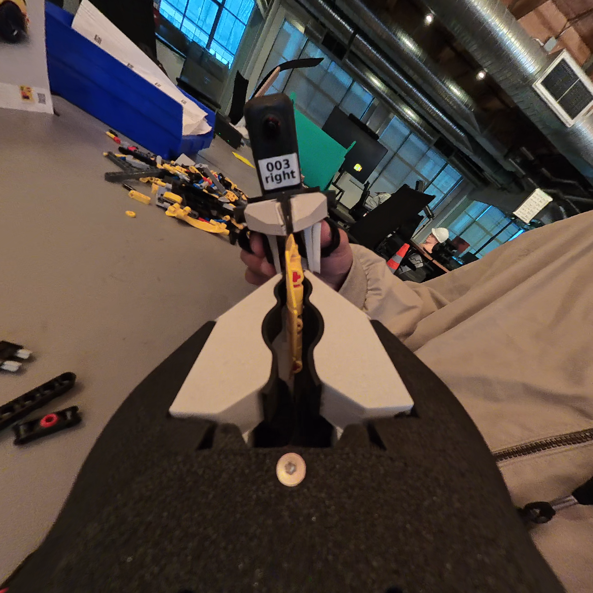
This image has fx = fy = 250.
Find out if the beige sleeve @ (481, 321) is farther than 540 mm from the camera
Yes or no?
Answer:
No
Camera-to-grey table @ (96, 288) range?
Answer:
About 197 mm
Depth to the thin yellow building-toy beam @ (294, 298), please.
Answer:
About 114 mm
